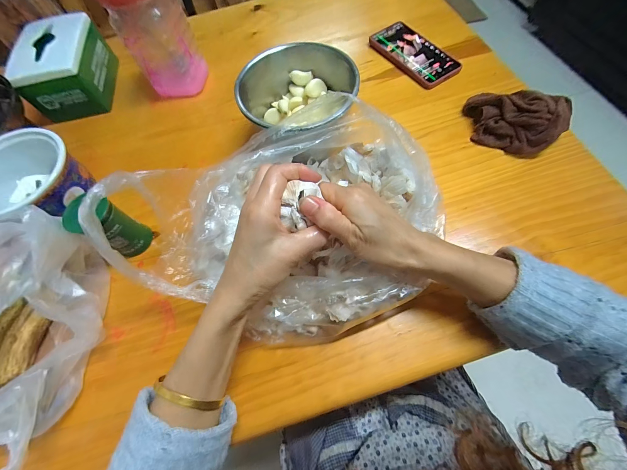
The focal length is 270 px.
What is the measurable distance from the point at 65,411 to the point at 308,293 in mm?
276

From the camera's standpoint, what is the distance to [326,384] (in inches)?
11.05

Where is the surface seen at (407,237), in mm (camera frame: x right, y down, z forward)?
(82, 2, 237)

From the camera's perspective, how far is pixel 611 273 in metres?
0.303

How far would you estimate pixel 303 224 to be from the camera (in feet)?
0.773

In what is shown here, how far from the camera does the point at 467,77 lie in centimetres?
44.9

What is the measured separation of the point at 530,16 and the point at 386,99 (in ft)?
6.384

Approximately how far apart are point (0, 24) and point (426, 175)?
0.879 meters

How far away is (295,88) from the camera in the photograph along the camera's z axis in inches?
15.99

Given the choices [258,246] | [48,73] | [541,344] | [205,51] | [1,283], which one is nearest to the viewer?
[258,246]

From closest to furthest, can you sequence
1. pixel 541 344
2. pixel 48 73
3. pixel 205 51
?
pixel 541 344 < pixel 48 73 < pixel 205 51

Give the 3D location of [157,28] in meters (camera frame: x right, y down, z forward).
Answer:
(-0.227, -0.301, 0.394)

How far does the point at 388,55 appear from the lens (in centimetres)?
46.6

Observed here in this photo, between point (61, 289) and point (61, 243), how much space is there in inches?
2.02

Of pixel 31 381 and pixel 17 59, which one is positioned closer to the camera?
pixel 31 381

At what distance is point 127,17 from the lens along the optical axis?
1.239 feet

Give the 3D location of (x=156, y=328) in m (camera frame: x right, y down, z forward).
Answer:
(-0.185, 0.111, 0.319)

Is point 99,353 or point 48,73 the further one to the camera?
point 48,73

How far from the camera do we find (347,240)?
23.1 cm

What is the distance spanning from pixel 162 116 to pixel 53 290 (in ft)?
1.062

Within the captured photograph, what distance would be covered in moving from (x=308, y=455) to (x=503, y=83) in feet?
2.165

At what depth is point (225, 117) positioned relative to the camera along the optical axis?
1.503 ft

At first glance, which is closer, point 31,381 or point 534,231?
point 31,381
